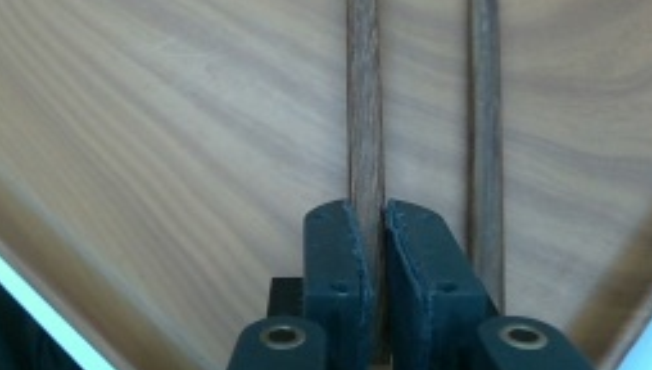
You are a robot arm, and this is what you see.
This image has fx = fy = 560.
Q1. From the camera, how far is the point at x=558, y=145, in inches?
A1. 4.8 in.

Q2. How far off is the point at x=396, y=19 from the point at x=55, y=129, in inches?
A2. 3.4 in.

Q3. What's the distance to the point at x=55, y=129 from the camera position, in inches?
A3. 5.3 in.

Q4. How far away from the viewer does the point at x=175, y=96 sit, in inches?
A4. 5.3 in.

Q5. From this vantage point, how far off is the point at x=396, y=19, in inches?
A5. 5.3 in.

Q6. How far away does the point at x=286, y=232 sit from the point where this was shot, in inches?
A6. 4.8 in.

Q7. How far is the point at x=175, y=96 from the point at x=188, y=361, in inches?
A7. 2.4 in.

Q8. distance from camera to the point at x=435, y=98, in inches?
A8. 5.0 in.

